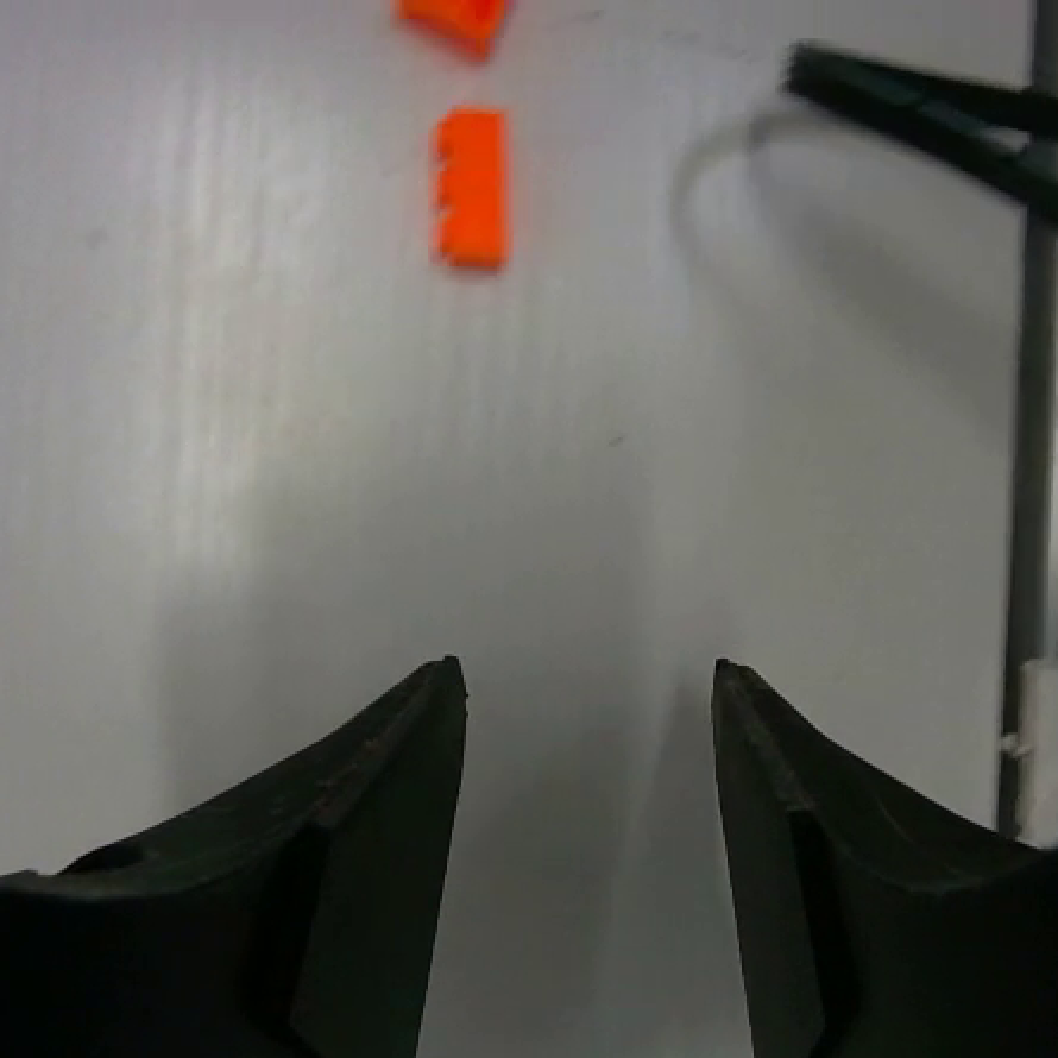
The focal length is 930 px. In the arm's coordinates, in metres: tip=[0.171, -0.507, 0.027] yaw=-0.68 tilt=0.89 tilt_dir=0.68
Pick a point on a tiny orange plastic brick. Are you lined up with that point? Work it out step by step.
Tiny orange plastic brick: pixel (471, 131)
Where the gripper would land if lowered straight down: (564, 676)
Error right in the picture ≈ -0.017 m
Error up in the picture ≈ 0.091 m
Picture right, in the arm's axes = (cos(yaw), sin(yaw)) = (cos(-0.68), sin(-0.68)) = (0.778, -0.629)
Picture up, in the arm's axes = (-sin(yaw), cos(yaw)) = (0.629, 0.778)
Move = error right · picture right + error up · picture up = -0.017 · (0.778, -0.629) + 0.091 · (0.629, 0.778) = (0.044, 0.081) m
Target = tip + move = (0.171, -0.507) + (0.044, 0.081) = (0.215, -0.426) m
Distance to move = √(0.044² + 0.081²) = 0.092 m
Lined up (within 0.02 m)? 0.092 ≥ 0.02, so no
